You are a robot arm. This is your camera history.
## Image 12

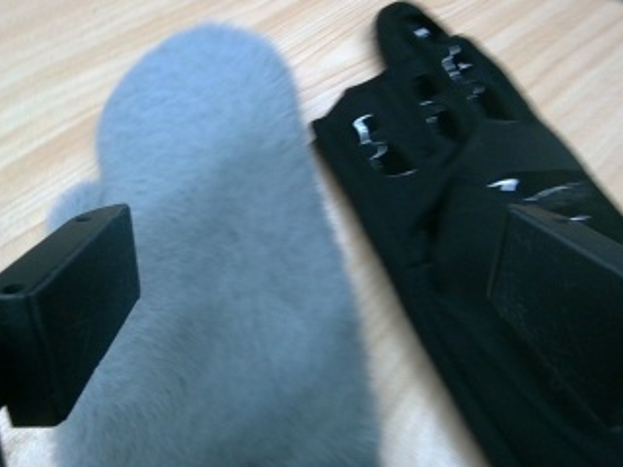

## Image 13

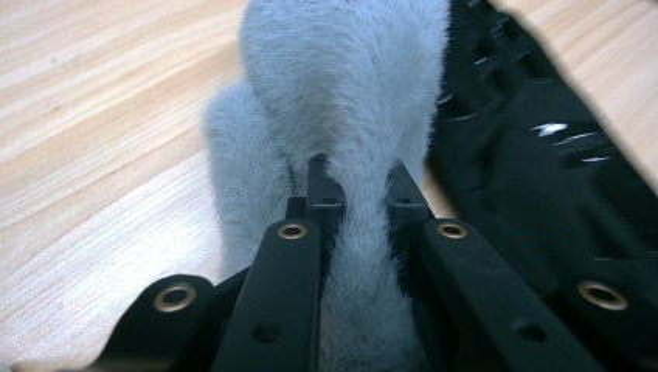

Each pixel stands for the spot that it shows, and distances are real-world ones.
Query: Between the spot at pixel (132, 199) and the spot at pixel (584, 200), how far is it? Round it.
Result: 21 cm
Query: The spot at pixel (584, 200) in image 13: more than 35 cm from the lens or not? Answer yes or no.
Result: no
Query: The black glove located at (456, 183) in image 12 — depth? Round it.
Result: 16 cm
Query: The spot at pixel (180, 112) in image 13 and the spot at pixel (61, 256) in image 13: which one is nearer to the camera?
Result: the spot at pixel (61, 256) in image 13
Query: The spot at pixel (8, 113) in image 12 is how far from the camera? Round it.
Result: 18 cm
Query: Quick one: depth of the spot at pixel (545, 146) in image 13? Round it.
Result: 16 cm
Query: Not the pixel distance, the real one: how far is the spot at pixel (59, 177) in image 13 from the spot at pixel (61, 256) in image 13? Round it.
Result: 4 cm
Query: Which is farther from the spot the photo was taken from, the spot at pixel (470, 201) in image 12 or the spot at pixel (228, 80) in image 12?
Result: the spot at pixel (228, 80) in image 12
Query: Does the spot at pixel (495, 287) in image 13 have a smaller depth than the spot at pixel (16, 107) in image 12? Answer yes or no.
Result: yes
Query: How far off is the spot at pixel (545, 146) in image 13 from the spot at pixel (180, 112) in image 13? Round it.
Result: 18 cm
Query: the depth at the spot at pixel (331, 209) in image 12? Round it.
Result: 17 cm
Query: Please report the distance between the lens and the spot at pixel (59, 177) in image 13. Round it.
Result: 15 cm
